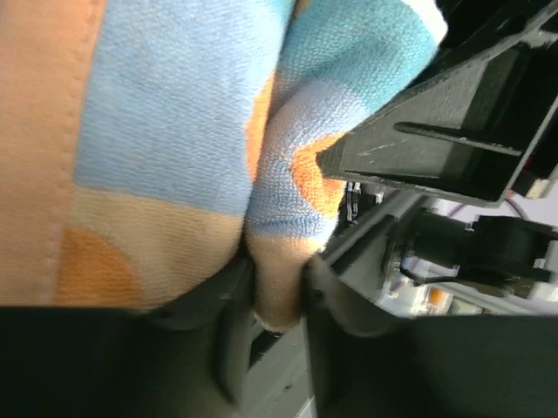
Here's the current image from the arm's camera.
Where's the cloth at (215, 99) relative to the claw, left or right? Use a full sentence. Relative to the end effector, the cloth at (215, 99) falls on the left.
